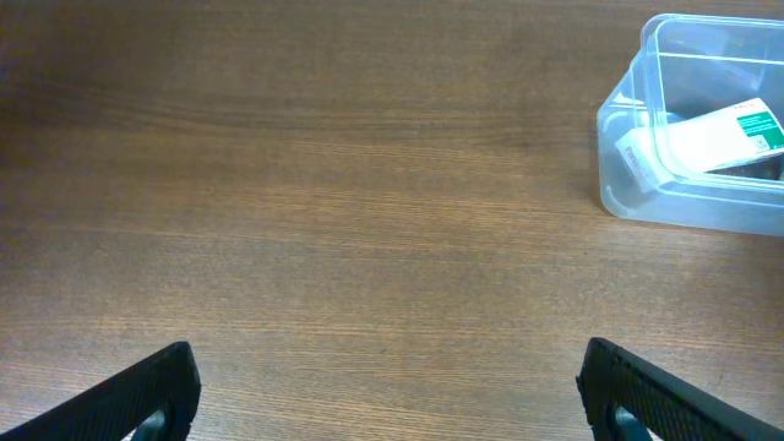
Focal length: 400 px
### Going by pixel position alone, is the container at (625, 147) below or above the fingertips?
above

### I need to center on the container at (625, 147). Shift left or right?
right

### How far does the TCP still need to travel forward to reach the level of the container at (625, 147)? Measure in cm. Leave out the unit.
23.7

